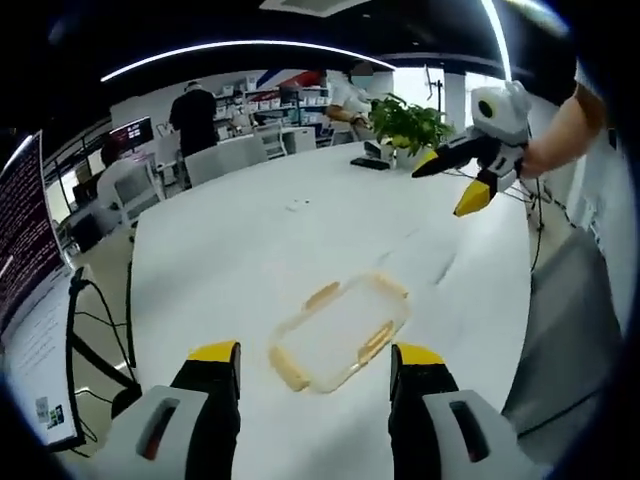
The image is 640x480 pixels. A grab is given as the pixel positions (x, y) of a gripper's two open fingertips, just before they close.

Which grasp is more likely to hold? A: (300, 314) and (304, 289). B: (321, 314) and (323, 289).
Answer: B

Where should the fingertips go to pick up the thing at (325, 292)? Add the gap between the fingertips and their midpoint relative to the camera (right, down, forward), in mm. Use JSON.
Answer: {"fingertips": [[302, 315], [341, 290]], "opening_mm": 69, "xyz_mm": [8, 76, 288]}

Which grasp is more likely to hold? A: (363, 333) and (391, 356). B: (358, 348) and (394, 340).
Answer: A

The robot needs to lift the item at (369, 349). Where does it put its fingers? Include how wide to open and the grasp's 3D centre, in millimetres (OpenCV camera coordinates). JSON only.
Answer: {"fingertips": [[364, 338], [385, 355]], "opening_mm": 34, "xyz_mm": [69, 118, 225]}

